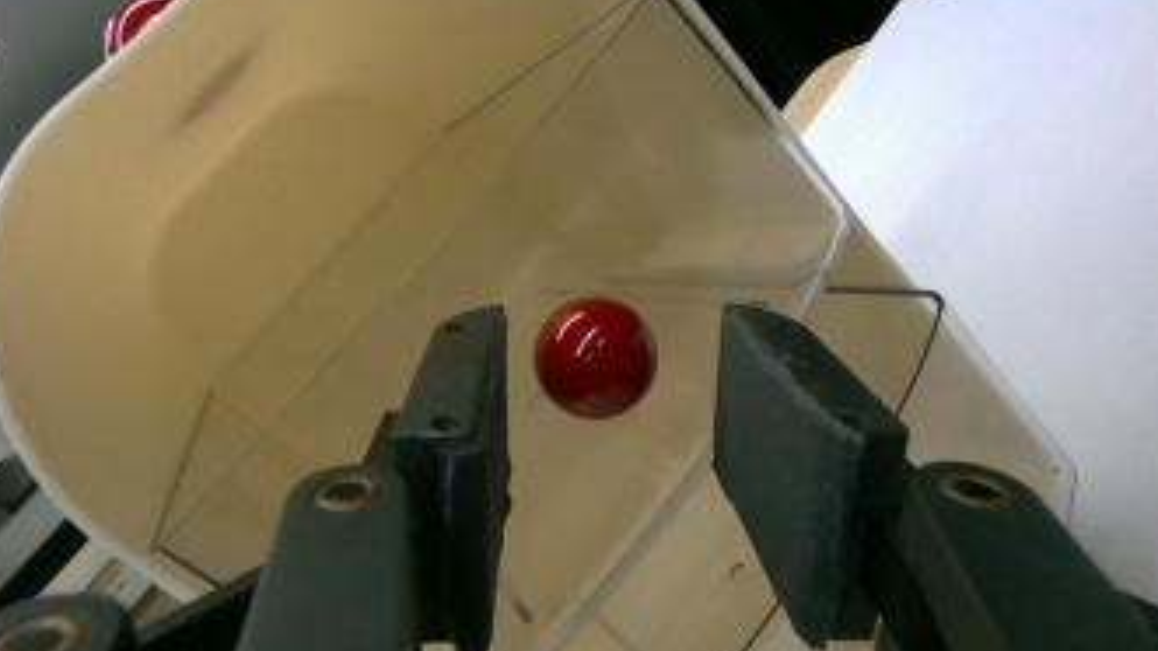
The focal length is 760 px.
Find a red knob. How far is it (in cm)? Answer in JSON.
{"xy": [596, 358], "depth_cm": 9.3}
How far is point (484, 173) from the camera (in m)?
0.252
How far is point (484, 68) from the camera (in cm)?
19.6
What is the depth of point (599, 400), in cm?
9.4
